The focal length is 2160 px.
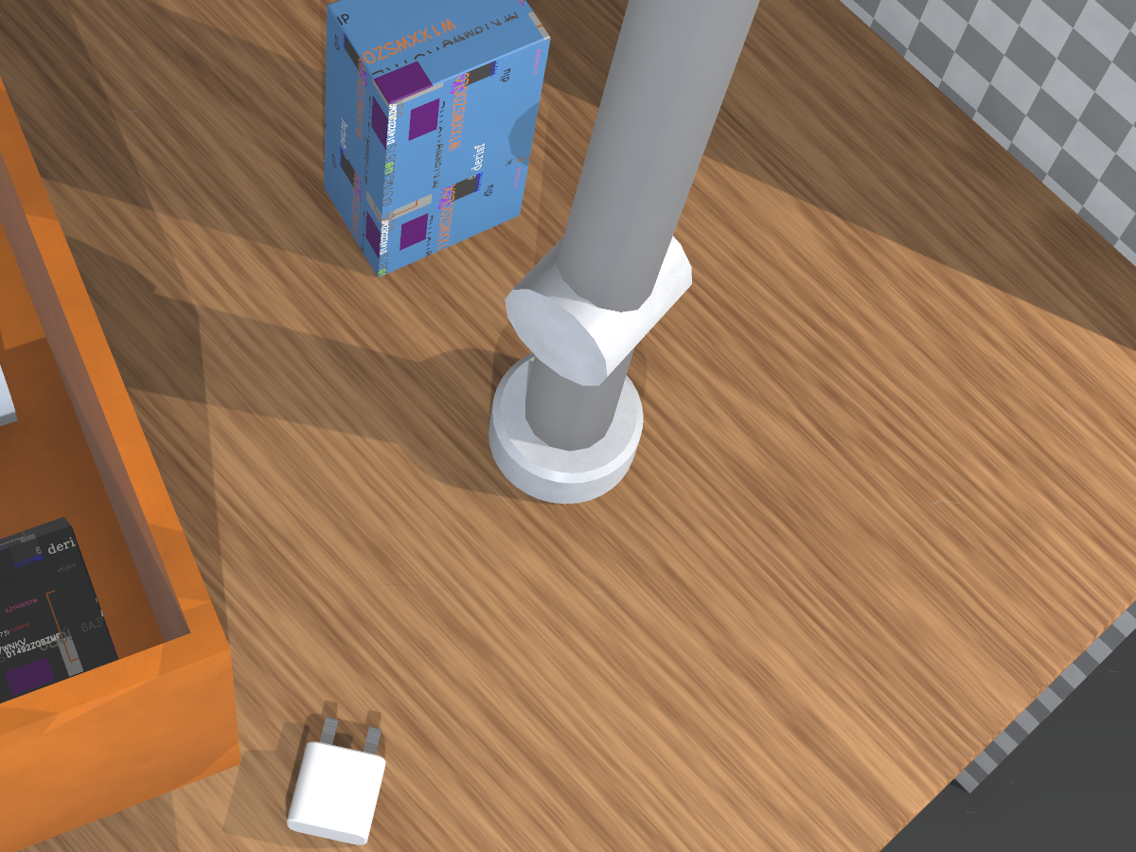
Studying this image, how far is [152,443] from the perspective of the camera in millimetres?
1141

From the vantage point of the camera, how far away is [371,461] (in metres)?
1.150

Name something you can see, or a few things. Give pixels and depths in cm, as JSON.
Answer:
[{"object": "charger", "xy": [337, 788], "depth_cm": 105.1}]

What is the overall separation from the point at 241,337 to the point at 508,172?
0.558 feet

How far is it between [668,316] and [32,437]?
1.153ft

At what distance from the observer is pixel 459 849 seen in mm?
1066

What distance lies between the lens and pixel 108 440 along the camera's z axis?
3.248ft

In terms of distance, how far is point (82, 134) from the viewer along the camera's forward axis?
3.991 ft

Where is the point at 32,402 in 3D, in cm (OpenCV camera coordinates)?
(-28.2, -1.2, 114.0)

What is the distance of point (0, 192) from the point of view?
110.7 cm

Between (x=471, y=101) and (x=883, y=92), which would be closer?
(x=471, y=101)

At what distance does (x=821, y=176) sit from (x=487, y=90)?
259 millimetres

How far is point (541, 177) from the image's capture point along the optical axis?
1.238 metres

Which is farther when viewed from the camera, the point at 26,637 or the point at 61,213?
the point at 61,213

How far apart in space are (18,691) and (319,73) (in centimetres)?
42.4

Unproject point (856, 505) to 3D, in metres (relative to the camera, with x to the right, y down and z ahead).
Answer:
(0.156, 0.043, 1.171)

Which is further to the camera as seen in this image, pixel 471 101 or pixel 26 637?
pixel 471 101

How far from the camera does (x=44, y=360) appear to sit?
1151mm
